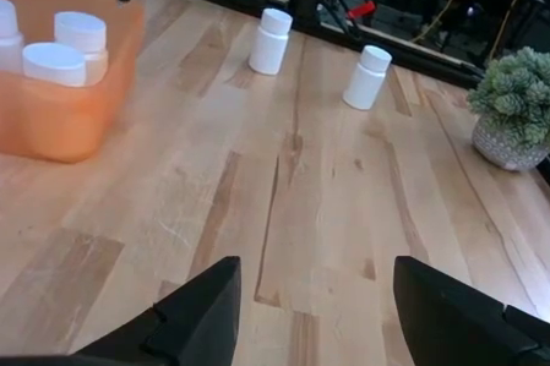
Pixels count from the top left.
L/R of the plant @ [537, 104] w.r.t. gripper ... right
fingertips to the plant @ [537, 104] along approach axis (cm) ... 36.1
